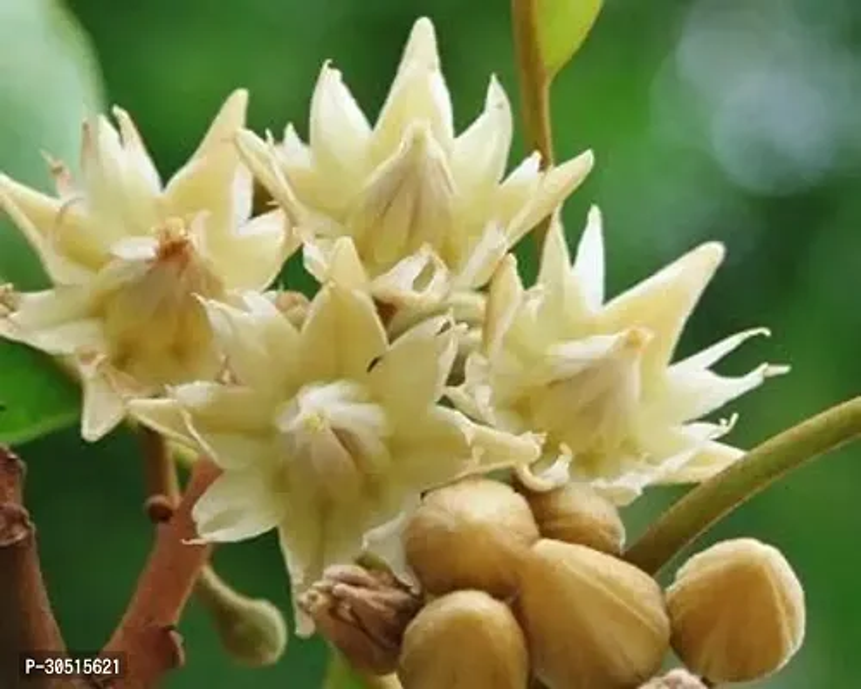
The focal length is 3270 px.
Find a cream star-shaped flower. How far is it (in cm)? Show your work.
Position in the image: (324, 426)
Endpoints: (135, 415), (531, 436)
Size in pixels = √((531 - 135)² + (436 - 415)²) = 397 px
Real size ≈ 1.8 cm
Depth = focal length × real size / size in pixels = 3270 × 1.8 / 397 = 14.8 cm
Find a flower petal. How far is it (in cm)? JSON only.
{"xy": [665, 304], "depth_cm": 15.4}
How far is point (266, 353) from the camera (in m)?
0.145
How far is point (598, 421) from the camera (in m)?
0.148
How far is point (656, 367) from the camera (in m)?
0.153
